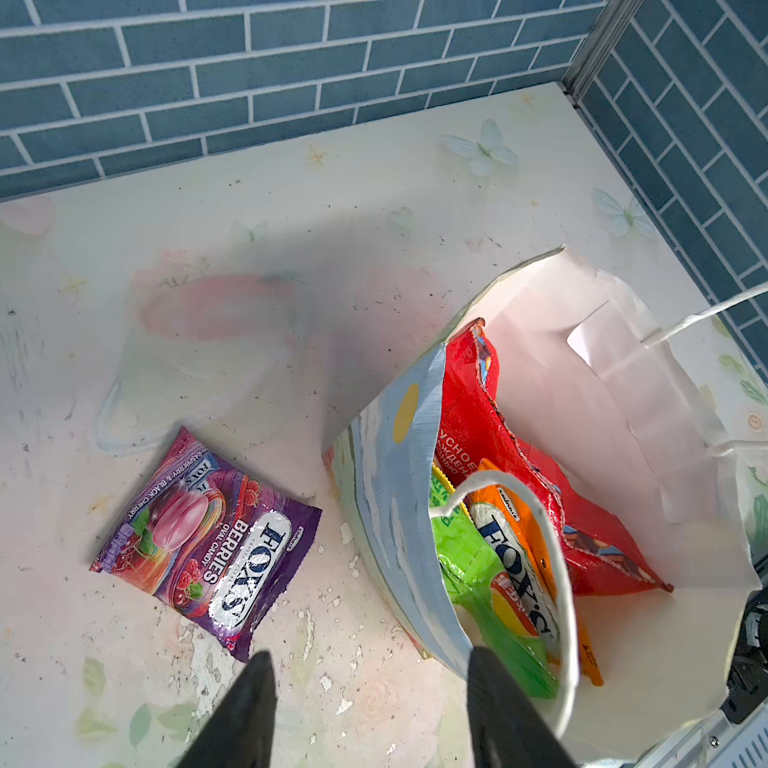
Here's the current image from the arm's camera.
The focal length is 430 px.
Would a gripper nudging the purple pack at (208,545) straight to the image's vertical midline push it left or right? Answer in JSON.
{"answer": "right"}
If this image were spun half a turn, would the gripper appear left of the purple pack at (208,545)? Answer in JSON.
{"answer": "yes"}
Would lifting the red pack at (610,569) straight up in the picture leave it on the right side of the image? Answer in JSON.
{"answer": "yes"}
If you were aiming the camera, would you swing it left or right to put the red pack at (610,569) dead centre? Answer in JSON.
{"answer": "right"}
